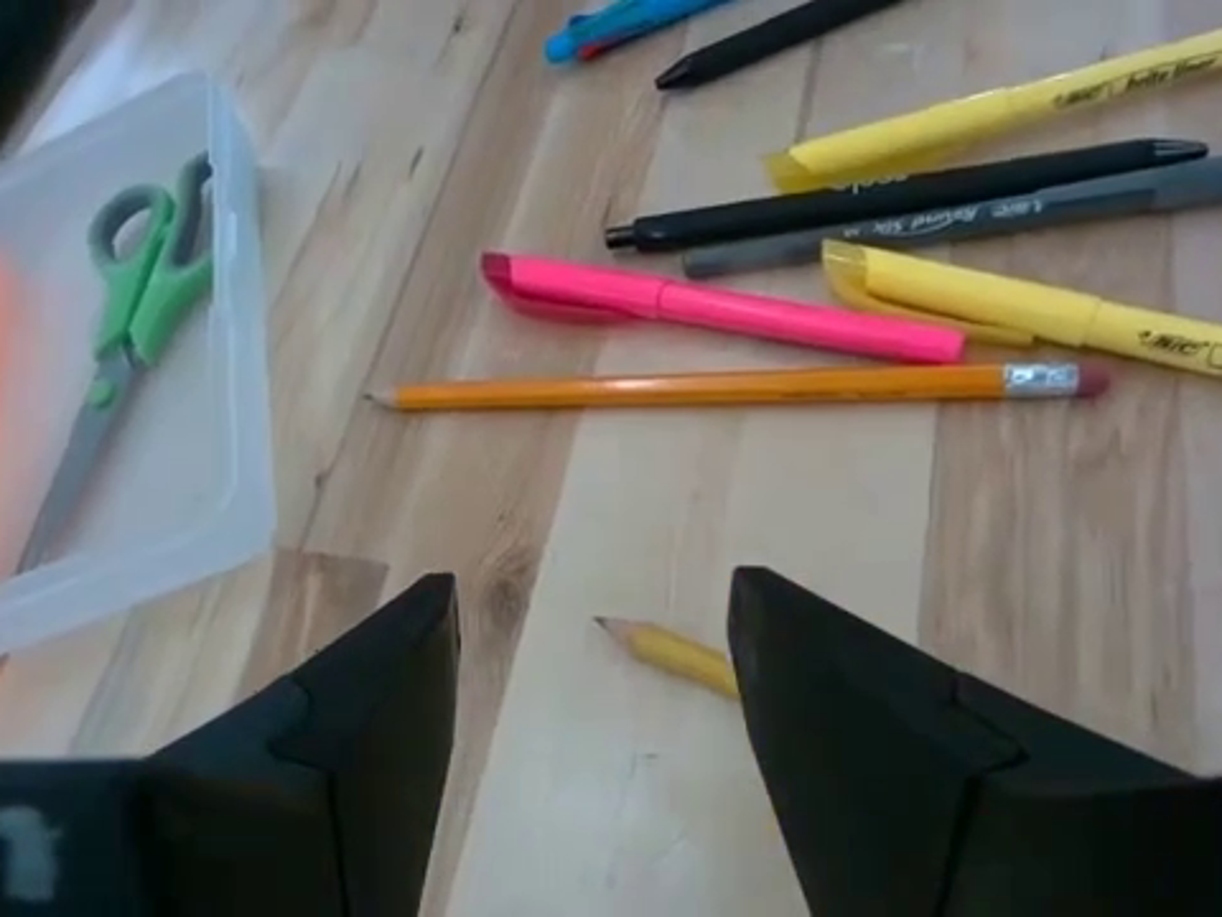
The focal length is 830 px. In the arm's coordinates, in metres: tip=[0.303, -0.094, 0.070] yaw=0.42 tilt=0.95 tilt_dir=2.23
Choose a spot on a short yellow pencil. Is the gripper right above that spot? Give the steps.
Short yellow pencil: at (670, 655)
Going straight down, the gripper lands at: (697, 750)
Offset right in the image ≈ -0.003 m
Offset up in the image ≈ 0.020 m
Image right, in the arm's axes = (cos(yaw), sin(yaw)) = (cos(0.42), sin(0.42)) = (0.913, 0.408)
Image up, in the arm's axes = (-sin(yaw), cos(yaw)) = (-0.408, 0.913)
Move = offset right × image right + offset up × image up = -0.003 × (0.913, 0.408) + 0.020 × (-0.408, 0.913) = (-0.011, 0.017) m
Target = tip + move = (0.303, -0.094) + (-0.011, 0.017) = (0.292, -0.077) m
Length of the move = √((-0.011)² + 0.017²) = 0.02025 m
Lined up (within 0.02 m)? 0.02025 ≥ 0.02, so no
